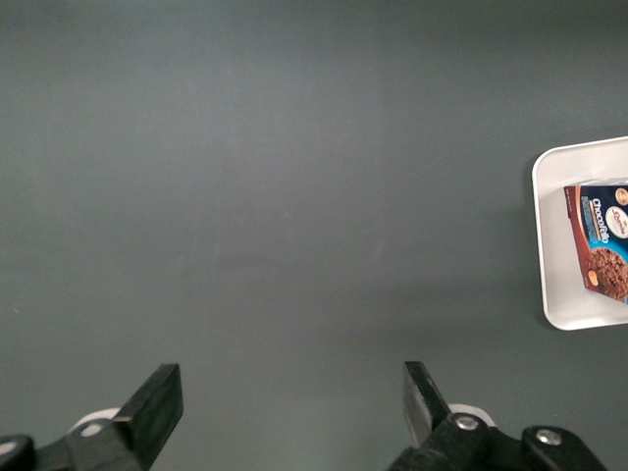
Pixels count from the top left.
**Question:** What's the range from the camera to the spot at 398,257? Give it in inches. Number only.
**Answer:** 19.4

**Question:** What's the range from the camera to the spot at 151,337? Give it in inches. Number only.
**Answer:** 20.5

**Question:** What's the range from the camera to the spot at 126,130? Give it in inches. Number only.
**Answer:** 18.7

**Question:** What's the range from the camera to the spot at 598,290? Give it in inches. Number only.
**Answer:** 18.0

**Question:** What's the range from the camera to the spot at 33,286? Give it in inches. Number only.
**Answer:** 20.3

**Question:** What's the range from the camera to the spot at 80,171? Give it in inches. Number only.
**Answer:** 19.2

